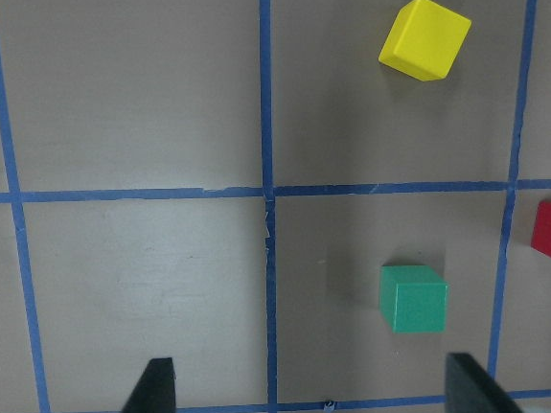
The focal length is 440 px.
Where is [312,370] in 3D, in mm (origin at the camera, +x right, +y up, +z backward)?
(40, -174, -474)

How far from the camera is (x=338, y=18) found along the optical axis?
397mm

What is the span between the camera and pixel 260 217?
43.4cm

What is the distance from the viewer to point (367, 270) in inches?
17.81

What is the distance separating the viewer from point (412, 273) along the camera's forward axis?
43.1 cm

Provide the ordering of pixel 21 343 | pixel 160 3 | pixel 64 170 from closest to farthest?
pixel 160 3 → pixel 64 170 → pixel 21 343

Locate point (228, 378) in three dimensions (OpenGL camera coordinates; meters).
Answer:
(-0.050, -0.183, -0.470)

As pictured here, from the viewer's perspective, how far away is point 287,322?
460 mm

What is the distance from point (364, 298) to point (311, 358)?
0.086 metres

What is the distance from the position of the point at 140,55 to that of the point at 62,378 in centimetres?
33.6

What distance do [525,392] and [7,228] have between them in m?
0.571

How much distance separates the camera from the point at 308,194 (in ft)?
1.415

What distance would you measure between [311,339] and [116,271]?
211 millimetres

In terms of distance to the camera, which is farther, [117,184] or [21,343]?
[21,343]

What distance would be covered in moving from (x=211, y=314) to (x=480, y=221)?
0.288 meters

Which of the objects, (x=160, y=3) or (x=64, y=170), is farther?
(x=64, y=170)

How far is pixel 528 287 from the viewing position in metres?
0.468

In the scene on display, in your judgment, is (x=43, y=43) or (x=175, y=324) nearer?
(x=43, y=43)

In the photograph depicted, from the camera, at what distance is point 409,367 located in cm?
48.0

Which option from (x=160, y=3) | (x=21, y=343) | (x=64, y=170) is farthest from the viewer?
(x=21, y=343)

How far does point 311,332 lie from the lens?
1.522ft

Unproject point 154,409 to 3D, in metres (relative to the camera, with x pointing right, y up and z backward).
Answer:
(-0.034, -0.056, -0.123)

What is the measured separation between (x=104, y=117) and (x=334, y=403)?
0.377 m
